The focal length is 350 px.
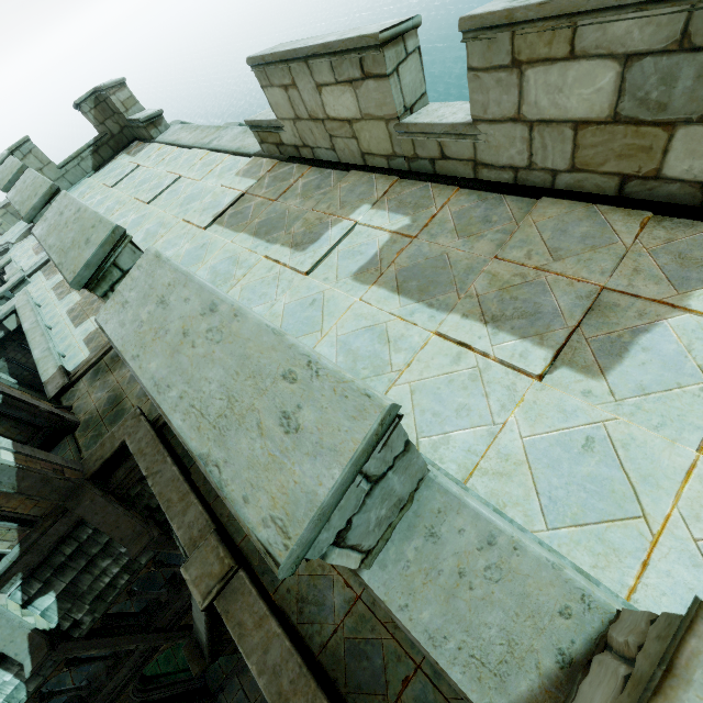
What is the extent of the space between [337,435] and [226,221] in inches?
204

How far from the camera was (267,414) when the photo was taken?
1.33m

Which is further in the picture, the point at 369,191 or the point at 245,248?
the point at 245,248

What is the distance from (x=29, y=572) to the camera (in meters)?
9.12

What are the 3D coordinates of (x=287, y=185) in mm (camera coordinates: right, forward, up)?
(-976, 5340, 2528)

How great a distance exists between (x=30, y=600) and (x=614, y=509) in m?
13.3

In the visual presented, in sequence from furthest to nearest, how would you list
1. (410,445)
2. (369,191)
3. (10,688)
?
(10,688)
(369,191)
(410,445)

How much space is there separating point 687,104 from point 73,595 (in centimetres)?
1438

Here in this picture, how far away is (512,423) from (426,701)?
17.9 feet

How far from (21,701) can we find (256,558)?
818cm

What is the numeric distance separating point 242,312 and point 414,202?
3024 millimetres

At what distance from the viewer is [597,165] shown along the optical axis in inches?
113

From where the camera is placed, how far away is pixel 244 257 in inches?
181

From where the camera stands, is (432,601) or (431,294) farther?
(431,294)

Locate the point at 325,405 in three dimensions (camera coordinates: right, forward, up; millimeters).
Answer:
(-90, 1227, -190)

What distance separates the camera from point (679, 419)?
2.01 m

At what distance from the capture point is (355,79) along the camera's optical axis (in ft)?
12.4

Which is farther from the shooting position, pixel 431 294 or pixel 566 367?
pixel 431 294

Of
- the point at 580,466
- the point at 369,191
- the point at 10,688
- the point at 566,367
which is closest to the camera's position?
the point at 580,466

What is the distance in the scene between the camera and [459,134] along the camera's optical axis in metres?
3.48

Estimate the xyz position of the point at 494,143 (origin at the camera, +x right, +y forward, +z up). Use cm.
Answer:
(135, 330, 195)

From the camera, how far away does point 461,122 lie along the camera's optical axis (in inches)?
134

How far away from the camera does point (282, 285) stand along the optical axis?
4.01 metres
